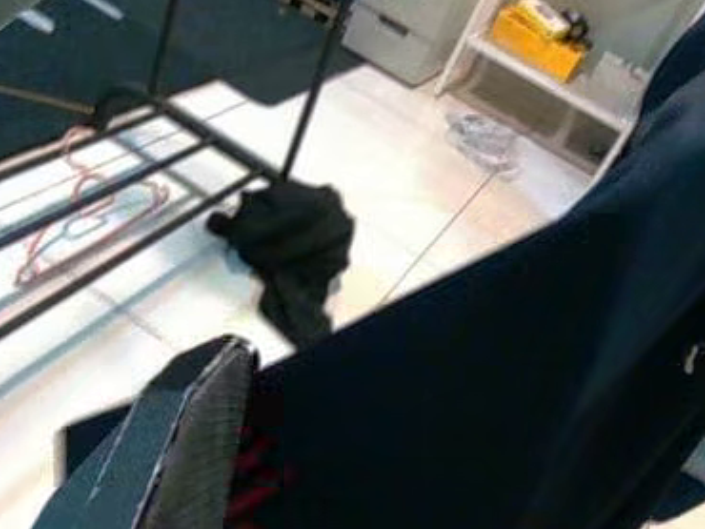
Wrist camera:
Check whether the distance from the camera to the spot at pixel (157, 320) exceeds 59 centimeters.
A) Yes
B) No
A) Yes
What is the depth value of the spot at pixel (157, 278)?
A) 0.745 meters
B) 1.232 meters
B) 1.232 meters
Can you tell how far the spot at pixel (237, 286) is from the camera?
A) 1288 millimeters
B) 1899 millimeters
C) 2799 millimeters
A) 1288 millimeters
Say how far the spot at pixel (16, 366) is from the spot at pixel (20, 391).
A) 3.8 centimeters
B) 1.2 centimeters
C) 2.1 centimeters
A) 3.8 centimeters
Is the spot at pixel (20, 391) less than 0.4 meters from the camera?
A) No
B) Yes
A) No
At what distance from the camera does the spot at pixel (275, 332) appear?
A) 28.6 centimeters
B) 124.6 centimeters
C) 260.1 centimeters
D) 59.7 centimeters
B) 124.6 centimeters
